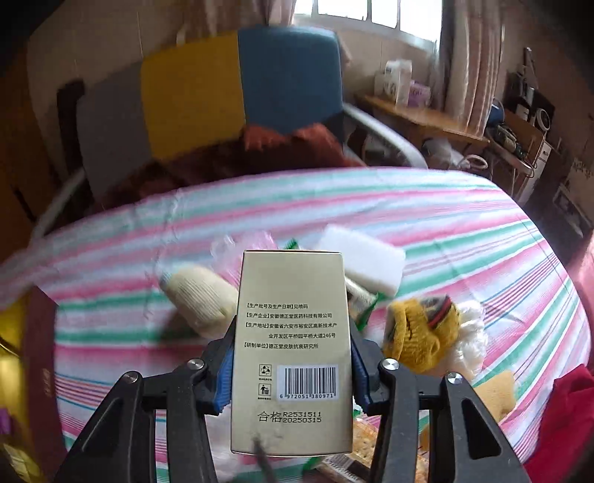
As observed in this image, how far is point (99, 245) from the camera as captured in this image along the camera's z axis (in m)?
0.274

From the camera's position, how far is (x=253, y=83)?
61.8 centimetres

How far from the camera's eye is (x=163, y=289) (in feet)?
0.580

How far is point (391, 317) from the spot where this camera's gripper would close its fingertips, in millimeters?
99

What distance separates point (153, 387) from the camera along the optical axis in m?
0.064

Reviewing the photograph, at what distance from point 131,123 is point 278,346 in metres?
0.961

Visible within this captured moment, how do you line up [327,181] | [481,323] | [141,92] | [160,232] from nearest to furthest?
[481,323] → [160,232] → [327,181] → [141,92]

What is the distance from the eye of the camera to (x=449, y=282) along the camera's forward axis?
22.7cm

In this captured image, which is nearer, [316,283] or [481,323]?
[316,283]

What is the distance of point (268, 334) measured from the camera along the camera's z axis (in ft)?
0.304

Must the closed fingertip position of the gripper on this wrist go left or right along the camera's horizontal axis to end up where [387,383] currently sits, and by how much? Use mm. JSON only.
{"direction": "right", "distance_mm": 34}

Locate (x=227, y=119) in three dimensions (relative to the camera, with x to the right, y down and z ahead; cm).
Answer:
(-23.2, -49.8, 68.2)

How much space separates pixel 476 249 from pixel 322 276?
0.994ft

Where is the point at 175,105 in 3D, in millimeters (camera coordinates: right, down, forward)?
(-420, -553, 601)

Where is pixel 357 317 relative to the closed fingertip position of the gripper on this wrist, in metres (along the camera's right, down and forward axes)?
(0.055, 0.013, 0.056)

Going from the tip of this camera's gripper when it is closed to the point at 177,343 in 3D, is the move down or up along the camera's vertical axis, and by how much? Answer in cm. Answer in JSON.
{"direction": "down", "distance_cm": 4.3}

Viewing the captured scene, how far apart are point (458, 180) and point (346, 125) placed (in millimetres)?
537

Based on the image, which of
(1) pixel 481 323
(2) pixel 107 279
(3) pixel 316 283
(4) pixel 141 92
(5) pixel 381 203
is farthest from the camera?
(4) pixel 141 92

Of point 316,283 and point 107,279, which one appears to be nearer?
point 316,283

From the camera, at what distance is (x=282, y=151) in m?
0.422

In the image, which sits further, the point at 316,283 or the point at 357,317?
the point at 357,317

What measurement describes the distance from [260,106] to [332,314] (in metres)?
0.822

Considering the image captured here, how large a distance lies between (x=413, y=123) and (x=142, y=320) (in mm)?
896

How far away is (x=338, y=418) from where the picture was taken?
0.072 meters

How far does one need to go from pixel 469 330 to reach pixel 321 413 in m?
0.168

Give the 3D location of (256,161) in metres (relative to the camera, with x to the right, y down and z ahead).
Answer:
(-0.082, -0.227, 0.492)

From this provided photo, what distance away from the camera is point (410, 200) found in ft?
1.075
